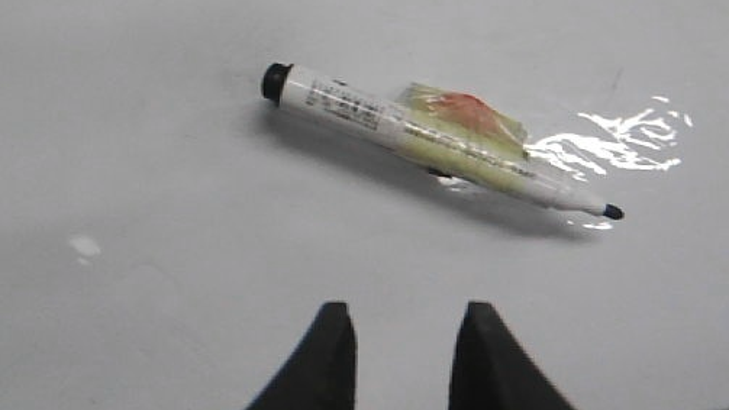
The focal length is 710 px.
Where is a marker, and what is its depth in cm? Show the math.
Position in the image: (442, 129)
Edge pixels: (434, 173), (459, 93)
Size in pixels = sqrt((459 - 434)^2 + (173 - 93)^2) = 84 px
Actual size: about 3.0 cm
Distance from the camera = focal length * actual size / size in pixels = 710 * 3.0 / 84 = 25.4 cm
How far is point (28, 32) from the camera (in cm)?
25.5
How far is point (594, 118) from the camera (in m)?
0.27
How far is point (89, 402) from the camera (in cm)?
26.1
